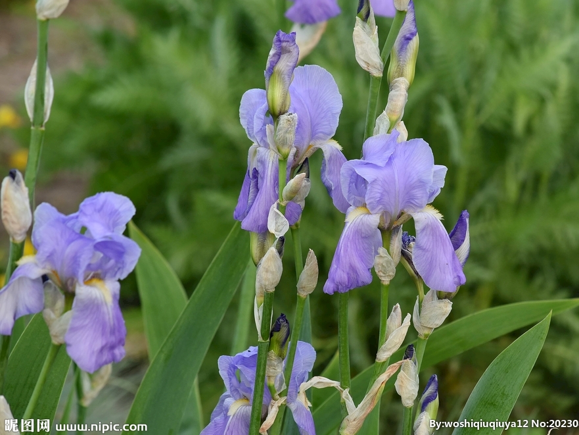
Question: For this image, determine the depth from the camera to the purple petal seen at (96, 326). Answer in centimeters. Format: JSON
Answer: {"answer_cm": 50.8}

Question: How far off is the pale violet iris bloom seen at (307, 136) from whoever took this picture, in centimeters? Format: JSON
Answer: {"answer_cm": 54.9}

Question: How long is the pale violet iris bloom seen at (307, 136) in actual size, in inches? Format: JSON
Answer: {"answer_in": 4.5}

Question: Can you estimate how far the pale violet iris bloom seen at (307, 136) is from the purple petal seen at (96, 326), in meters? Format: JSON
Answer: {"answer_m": 0.160}

